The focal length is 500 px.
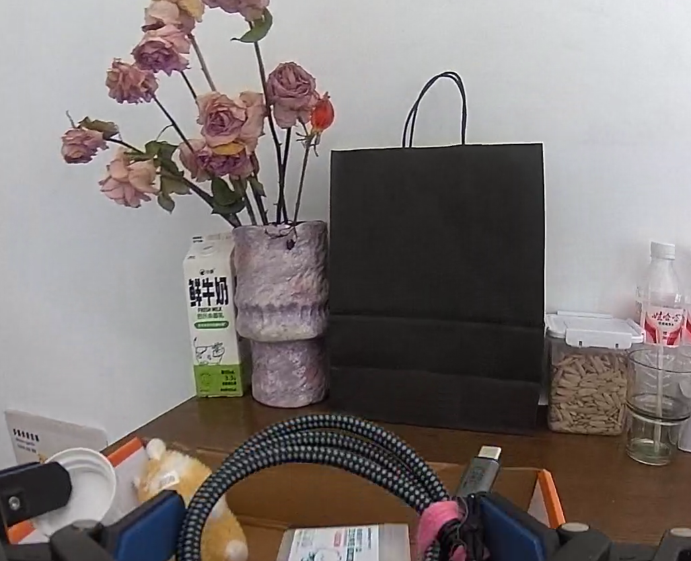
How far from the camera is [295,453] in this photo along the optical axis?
0.480ft

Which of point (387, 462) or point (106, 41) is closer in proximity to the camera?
point (387, 462)

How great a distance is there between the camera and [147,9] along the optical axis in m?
0.519

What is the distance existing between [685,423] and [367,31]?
2.117 ft

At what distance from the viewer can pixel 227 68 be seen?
74.4cm

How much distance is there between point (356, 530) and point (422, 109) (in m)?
0.526

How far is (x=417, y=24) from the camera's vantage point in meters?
0.637

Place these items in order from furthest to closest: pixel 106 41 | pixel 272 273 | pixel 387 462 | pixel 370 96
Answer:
pixel 106 41 > pixel 370 96 > pixel 272 273 > pixel 387 462

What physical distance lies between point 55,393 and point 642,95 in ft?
4.089

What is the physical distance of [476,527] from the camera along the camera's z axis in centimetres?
11.8

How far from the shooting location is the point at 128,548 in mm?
89

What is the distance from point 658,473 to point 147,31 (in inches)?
28.27

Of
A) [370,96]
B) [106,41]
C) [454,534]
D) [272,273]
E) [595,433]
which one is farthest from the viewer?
[106,41]

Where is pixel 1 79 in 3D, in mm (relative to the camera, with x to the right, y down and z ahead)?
(-824, -548, 951)

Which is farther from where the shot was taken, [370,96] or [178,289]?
[178,289]

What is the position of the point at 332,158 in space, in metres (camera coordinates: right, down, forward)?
(-0.015, -0.150, 0.600)

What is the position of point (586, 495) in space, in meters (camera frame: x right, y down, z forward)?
(0.226, 0.188, 0.392)

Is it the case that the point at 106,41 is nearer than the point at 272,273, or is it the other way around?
the point at 272,273

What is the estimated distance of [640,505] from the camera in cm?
36.3

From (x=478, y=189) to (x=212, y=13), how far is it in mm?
546

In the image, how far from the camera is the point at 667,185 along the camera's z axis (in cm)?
54.9

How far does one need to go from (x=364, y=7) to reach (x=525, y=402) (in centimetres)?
58.1

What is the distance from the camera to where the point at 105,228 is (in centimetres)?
87.0
